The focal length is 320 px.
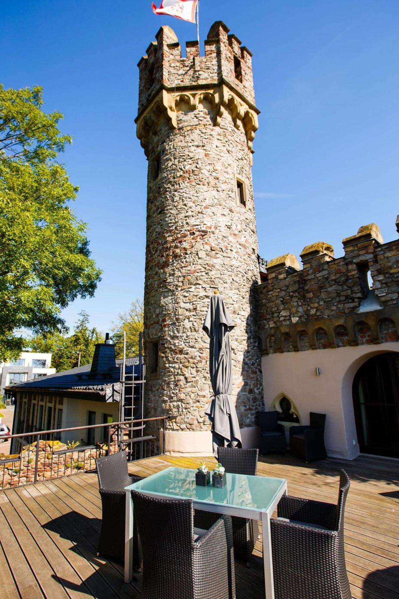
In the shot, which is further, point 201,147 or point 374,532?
point 201,147

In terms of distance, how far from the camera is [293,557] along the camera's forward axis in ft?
7.59

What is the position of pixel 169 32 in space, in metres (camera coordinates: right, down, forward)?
(-0.95, -8.55, 10.22)

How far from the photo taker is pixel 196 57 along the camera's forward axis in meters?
9.84

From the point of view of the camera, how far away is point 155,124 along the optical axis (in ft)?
33.2

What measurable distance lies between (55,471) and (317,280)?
7.45m

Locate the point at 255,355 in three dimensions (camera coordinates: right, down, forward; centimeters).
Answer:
(159, 158, 888)

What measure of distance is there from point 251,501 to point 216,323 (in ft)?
10.3

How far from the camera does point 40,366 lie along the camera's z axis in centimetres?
5160

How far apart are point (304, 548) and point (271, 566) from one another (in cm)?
27

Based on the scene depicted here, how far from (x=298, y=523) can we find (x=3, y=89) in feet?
55.3

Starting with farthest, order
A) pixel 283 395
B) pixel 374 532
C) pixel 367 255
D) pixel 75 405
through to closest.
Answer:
pixel 75 405, pixel 283 395, pixel 367 255, pixel 374 532

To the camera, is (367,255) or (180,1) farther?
(180,1)

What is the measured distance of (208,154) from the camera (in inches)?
363

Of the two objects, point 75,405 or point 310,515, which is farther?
point 75,405

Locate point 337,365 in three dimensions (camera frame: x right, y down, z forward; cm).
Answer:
(320, 154, 728)

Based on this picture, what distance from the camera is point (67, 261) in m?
12.5

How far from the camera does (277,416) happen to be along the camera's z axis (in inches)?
325

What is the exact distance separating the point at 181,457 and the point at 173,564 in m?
5.23

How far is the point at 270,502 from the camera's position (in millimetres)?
2530

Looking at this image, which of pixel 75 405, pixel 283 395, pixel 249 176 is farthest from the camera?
pixel 75 405

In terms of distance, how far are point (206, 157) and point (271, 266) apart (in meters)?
3.66

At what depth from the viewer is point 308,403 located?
770cm
